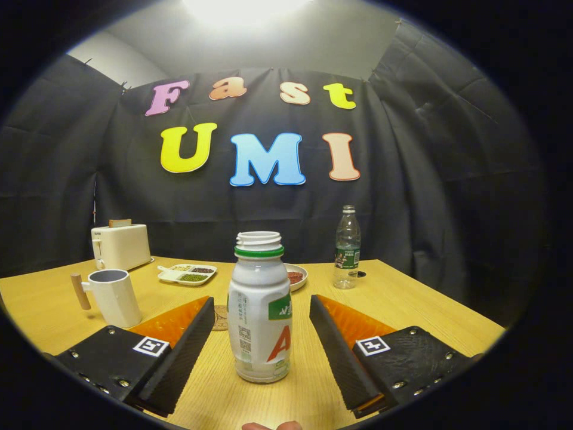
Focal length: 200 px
point 291,180 distance from the table @ 416,310: 30.5 in
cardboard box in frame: No
pixel of the bottle: 261,310
